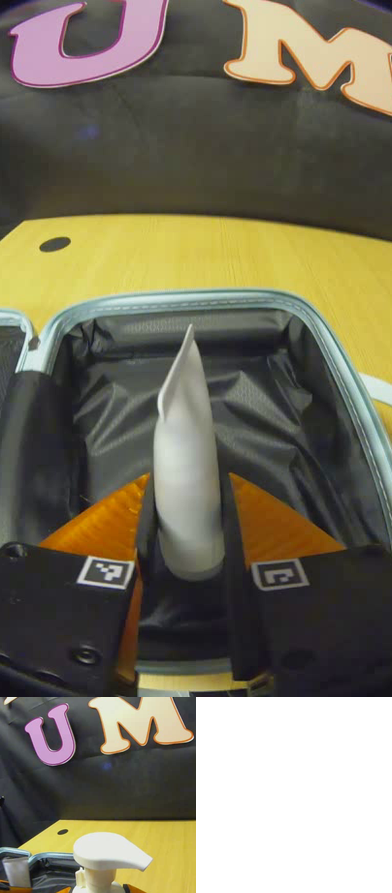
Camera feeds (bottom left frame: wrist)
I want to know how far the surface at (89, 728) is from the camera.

64.6 cm

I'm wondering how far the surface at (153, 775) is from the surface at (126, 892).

56.3 cm

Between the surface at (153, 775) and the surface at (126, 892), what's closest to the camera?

the surface at (126, 892)

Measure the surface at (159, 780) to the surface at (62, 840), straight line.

48.7 cm

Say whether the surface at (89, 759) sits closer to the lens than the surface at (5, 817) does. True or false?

true

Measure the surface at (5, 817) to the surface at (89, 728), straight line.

81.1 cm

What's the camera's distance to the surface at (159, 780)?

60.5 cm

